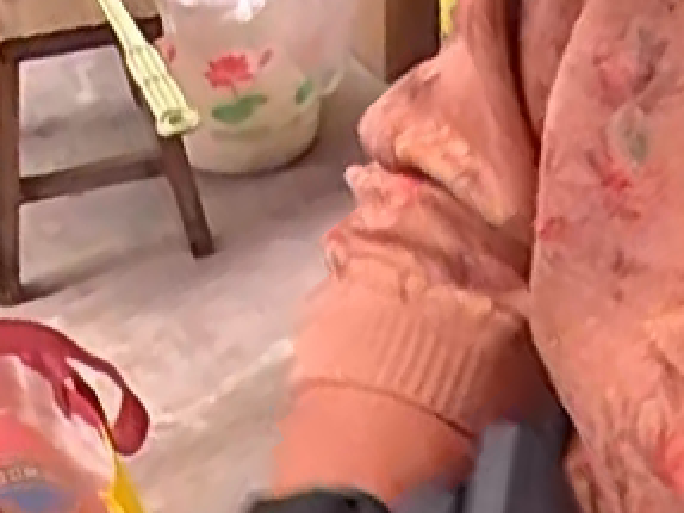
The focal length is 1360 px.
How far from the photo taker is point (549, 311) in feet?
0.958

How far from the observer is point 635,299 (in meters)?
0.279

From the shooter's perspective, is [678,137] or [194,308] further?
[194,308]

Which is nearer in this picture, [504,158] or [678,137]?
[678,137]

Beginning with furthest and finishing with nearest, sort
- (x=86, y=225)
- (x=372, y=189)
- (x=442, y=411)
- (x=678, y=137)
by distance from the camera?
(x=86, y=225) > (x=372, y=189) > (x=442, y=411) > (x=678, y=137)

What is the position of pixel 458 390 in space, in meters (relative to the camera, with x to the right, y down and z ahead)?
(0.032, 0.036, 0.376)

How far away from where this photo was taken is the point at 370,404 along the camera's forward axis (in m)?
0.378

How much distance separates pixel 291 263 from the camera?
1259mm

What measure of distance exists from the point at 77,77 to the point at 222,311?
0.335 meters

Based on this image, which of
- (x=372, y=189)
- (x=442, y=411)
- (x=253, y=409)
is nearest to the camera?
(x=442, y=411)

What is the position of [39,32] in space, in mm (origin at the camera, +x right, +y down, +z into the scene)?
(-234, -173, 1038)

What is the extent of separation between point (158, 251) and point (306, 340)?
88.3 centimetres

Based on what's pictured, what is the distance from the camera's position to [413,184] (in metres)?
0.400

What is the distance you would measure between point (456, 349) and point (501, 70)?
0.253 feet

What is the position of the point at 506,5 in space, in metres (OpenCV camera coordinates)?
(0.043, -0.066, 0.362)

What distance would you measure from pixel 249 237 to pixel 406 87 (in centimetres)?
88.6

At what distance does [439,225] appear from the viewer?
0.391 metres

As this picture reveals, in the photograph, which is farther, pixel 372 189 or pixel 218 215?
pixel 218 215

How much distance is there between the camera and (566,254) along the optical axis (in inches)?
11.27

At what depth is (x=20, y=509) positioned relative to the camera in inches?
33.71

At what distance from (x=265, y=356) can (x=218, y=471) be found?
12.0 cm

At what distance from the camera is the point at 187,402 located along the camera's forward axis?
3.680 ft

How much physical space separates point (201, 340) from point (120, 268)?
138 millimetres
